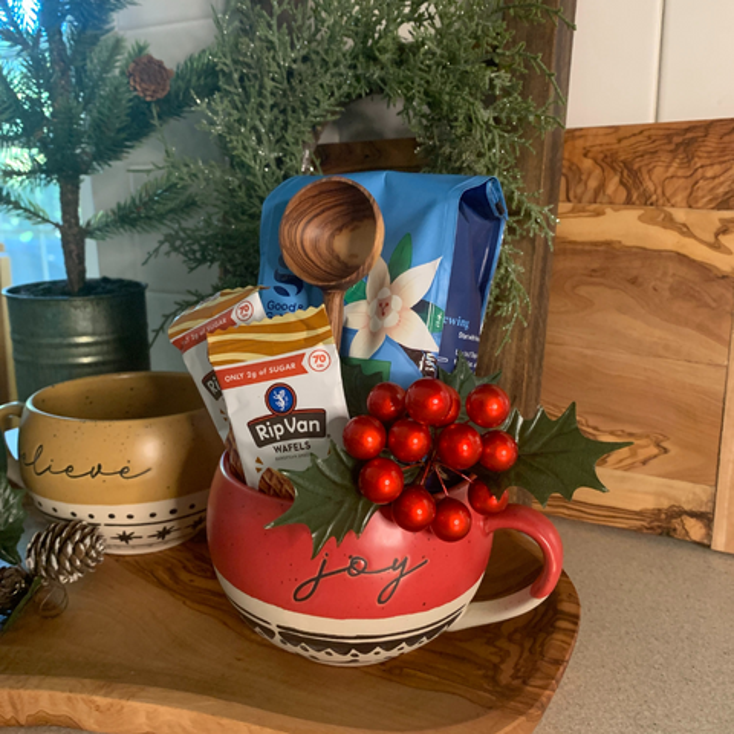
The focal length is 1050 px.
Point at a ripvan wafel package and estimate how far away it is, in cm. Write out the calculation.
Location: (280, 390)
Edges: (276, 317), (286, 468)
Size in the image = sqrt((286 - 276)^2 + (468 - 317)^2) = 151 px
Physical size ≈ 6.6 cm
Depth = focal length * physical size / size in the image = 1050 * 6.6 / 151 = 45.9 cm
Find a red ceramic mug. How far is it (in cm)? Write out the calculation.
Location: (360, 577)
Edges: (216, 568), (552, 589)
Size in the image = sqrt((552 - 216)^2 + (589 - 568)^2) = 337 px
Physical size ≈ 14.2 cm
Depth = focal length * physical size / size in the image = 1050 * 14.2 / 337 = 44.2 cm
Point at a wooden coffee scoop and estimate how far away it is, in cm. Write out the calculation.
Location: (332, 239)
Edges: (332, 176), (337, 347)
Size in the image = sqrt((337 - 332)^2 + (347 - 176)^2) = 171 px
Physical size ≈ 8.4 cm
Depth = focal length * physical size / size in the image = 1050 * 8.4 / 171 = 51.6 cm
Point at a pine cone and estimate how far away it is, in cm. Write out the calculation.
Location: (64, 551)
Edges: (26, 563), (103, 540)
Size in the image = sqrt((103 - 26)^2 + (563 - 540)^2) = 80 px
Physical size ≈ 3.8 cm
Depth = focal length * physical size / size in the image = 1050 * 3.8 / 80 = 49.9 cm
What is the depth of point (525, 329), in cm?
66.5
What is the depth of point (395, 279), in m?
0.518
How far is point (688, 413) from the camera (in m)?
0.652
